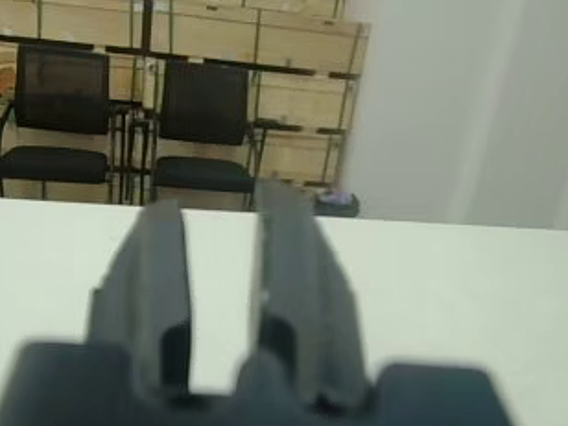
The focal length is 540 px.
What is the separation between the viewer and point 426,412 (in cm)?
6.1

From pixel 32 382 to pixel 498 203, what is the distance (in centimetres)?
268.0

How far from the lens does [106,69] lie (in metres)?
2.483

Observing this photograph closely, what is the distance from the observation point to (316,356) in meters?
0.070

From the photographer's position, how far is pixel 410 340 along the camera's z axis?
0.402 m

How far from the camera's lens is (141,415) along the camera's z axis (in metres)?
0.054

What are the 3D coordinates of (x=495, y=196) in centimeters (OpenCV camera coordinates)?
(92.5, -6.7, 255.0)

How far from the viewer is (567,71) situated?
8.057 ft

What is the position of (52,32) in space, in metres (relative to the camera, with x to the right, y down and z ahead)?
(-1.138, -0.892, 2.636)

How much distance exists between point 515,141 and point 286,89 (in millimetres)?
1063

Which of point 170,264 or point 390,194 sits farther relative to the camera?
point 390,194

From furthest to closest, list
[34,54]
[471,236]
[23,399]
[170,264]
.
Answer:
[34,54]
[471,236]
[170,264]
[23,399]

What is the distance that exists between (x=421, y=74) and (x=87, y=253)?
2345 mm

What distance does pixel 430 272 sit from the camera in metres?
0.561

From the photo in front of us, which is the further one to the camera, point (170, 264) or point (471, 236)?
point (471, 236)

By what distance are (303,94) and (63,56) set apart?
115.9cm

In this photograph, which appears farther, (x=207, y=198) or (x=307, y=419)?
(x=207, y=198)

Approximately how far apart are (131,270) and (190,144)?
269.4 cm

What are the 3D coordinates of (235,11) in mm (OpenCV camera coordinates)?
(-244, -980, 2730)

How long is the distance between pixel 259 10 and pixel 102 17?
0.769 m

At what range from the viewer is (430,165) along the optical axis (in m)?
2.648

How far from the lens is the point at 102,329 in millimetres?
79

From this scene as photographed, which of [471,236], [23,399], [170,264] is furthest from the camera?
[471,236]
